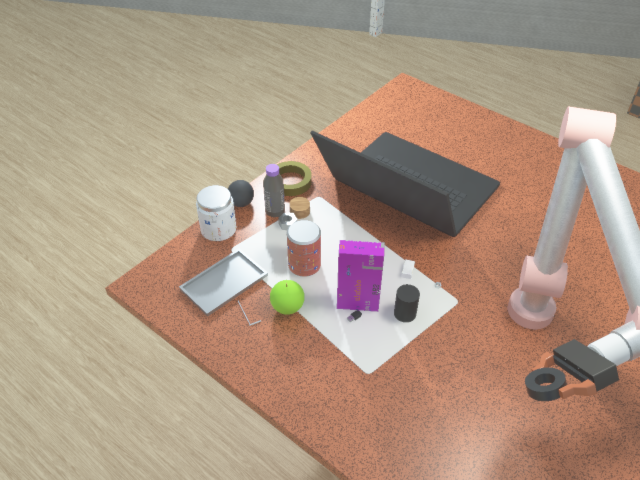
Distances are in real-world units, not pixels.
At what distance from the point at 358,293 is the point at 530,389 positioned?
1.394 feet

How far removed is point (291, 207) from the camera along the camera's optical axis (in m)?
1.60

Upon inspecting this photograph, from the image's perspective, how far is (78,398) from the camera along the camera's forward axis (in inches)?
84.39

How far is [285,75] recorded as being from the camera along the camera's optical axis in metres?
3.48

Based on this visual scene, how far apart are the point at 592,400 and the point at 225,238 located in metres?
0.85

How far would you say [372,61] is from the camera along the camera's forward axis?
140.90 inches

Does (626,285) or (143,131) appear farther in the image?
(143,131)

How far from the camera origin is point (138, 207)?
2773 mm

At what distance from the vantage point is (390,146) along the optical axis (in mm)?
1789

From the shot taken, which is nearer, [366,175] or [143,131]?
[366,175]

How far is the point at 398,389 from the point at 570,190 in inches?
19.30

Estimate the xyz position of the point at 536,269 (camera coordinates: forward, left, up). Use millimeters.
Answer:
(1300, -424, -58)

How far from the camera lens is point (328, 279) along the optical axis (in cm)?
147.2

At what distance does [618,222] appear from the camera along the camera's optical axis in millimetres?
1114

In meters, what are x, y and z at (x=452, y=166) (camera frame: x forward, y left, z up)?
(1.731, -0.346, 0.192)

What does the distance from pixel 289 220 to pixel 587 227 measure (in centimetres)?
71.5

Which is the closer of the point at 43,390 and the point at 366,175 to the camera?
the point at 366,175
